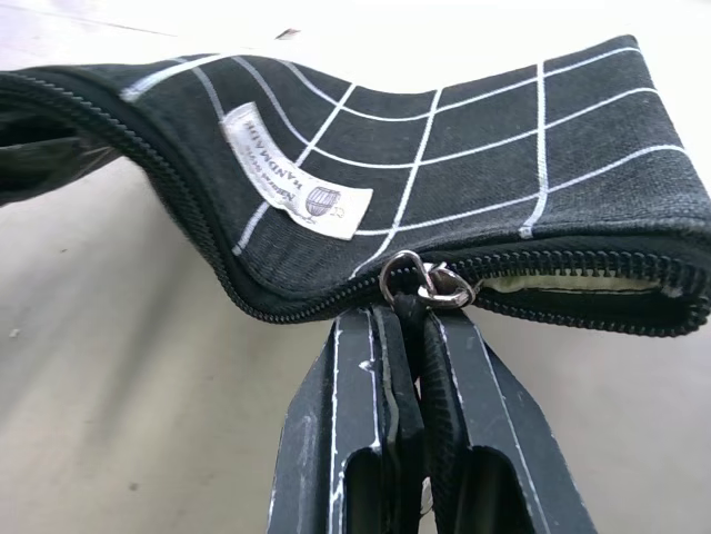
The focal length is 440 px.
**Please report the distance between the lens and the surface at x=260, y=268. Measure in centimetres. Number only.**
10.9

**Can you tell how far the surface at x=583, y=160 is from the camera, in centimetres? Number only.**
10.8

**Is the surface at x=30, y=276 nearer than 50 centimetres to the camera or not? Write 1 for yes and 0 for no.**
1

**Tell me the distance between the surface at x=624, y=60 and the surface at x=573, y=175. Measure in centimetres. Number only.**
6.3

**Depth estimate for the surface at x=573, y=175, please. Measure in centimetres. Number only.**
10.4

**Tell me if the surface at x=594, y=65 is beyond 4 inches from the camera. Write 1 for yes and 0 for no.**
1

